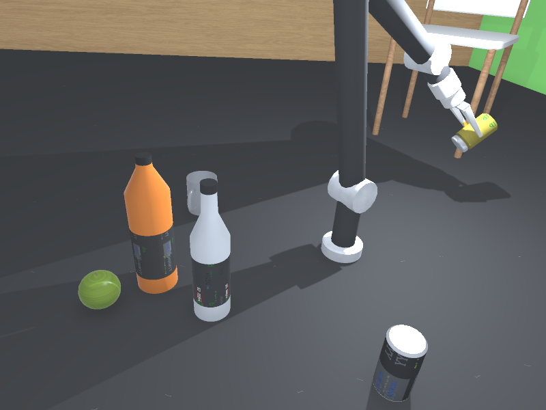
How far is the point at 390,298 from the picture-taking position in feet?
2.88

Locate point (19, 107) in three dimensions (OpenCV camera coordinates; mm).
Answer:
(-1227, -471, 1867)

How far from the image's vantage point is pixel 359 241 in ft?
3.30

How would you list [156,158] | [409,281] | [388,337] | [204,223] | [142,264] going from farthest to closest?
1. [156,158]
2. [409,281]
3. [142,264]
4. [204,223]
5. [388,337]

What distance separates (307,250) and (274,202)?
25.7cm

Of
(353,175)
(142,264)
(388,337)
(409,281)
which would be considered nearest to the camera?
(388,337)

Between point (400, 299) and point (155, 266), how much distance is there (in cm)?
54.8

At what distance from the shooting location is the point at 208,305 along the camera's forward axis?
0.77 meters

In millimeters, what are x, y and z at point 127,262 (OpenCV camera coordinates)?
(-353, 138, 935)

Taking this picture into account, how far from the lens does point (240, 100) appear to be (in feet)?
7.22

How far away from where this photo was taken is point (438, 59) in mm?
986

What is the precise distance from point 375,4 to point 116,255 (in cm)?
79.8

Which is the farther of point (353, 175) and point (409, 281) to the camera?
point (409, 281)

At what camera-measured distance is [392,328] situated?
2.111ft

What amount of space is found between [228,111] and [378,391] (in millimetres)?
1611

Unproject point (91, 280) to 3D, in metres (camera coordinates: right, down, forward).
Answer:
(-0.362, 0.151, 0.770)

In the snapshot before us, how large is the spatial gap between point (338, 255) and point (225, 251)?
35.4 centimetres

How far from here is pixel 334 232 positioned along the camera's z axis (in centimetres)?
97.6

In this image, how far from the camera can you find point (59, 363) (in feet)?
2.25

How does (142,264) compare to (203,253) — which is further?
(142,264)

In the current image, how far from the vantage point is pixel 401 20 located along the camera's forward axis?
78.8 cm

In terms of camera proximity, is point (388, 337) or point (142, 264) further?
point (142, 264)

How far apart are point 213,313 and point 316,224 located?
0.46 m
